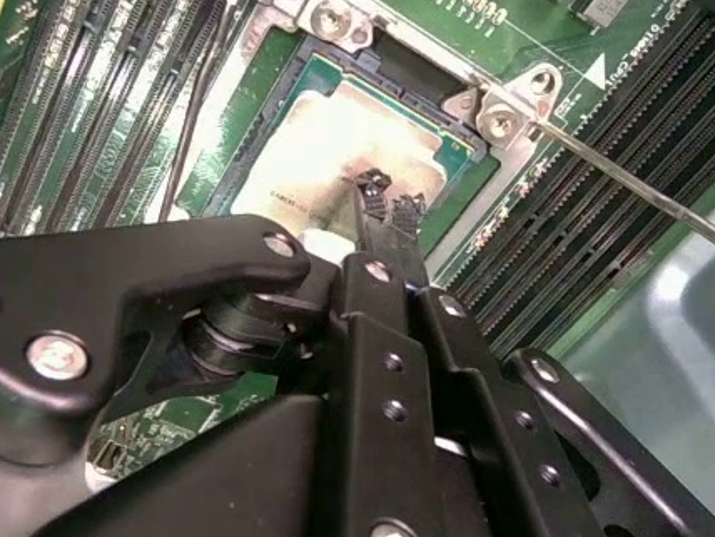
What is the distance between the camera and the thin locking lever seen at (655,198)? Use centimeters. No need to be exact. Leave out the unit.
12
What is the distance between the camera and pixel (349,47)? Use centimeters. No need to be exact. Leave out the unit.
15
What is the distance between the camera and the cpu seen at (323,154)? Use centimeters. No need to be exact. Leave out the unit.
15
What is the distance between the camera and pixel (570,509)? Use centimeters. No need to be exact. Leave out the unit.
8
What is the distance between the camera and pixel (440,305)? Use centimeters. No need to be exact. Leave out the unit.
13
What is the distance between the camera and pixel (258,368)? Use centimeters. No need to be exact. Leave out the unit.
12
